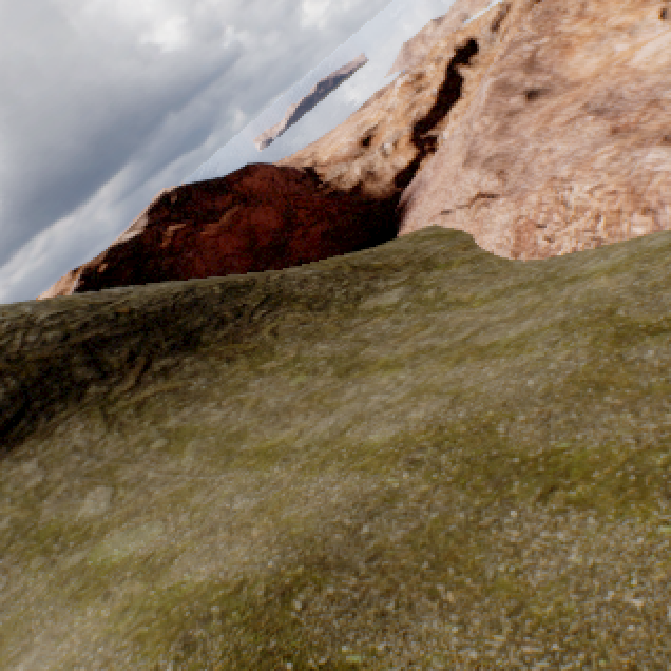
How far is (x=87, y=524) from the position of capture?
486 inches

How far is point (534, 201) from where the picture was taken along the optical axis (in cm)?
1789

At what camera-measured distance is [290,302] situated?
19.7m

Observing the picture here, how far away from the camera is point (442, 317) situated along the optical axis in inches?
604

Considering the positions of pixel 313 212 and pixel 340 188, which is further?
pixel 340 188

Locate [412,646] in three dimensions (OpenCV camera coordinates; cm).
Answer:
(55, 233, 582)

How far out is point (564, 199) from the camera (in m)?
16.7

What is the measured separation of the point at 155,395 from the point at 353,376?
5259 mm

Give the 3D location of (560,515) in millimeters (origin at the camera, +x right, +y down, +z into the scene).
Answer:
(1965, 1535, 6672)

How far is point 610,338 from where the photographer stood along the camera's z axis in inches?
375

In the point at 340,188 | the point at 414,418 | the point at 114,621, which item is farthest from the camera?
the point at 340,188

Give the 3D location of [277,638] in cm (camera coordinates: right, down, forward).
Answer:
(-53, 248, 621)

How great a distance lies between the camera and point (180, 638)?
676 centimetres

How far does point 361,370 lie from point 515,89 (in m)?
21.3

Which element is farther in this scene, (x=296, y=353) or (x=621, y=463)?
(x=296, y=353)

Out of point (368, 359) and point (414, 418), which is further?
point (368, 359)

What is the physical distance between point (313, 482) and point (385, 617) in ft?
10.8

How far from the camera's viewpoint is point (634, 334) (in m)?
9.37

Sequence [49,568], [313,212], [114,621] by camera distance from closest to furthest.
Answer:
[114,621] < [49,568] < [313,212]

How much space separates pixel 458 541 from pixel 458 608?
2.83 ft

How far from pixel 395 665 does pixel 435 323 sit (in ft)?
32.8

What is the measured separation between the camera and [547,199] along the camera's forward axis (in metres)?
17.3

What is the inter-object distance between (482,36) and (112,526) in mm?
52335
